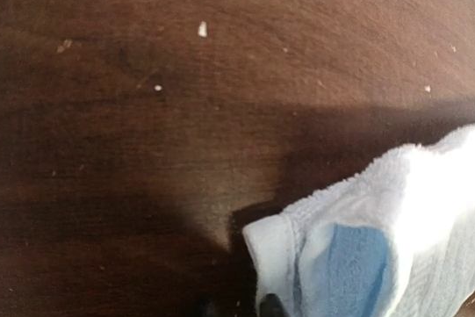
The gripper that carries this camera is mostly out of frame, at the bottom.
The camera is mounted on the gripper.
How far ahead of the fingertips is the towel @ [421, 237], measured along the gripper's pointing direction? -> 3.1 centimeters
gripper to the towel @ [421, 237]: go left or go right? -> Right
